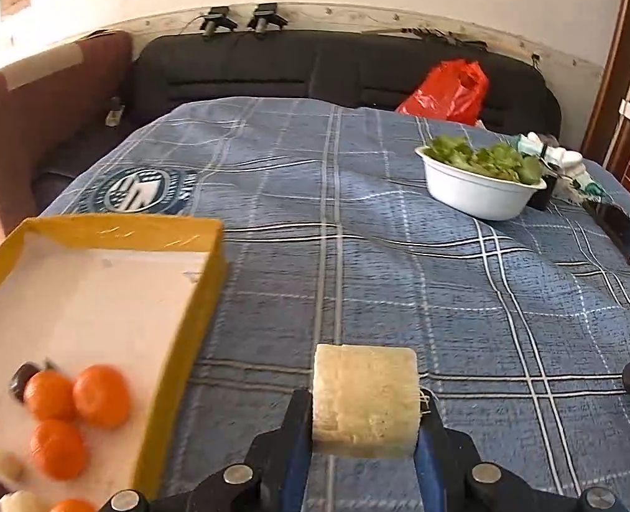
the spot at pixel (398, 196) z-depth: 0.392 m
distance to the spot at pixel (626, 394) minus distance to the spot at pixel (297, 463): 0.133 m
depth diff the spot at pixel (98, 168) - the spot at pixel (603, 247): 0.094 m
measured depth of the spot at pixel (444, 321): 0.279 m
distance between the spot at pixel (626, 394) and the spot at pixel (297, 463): 0.289 m
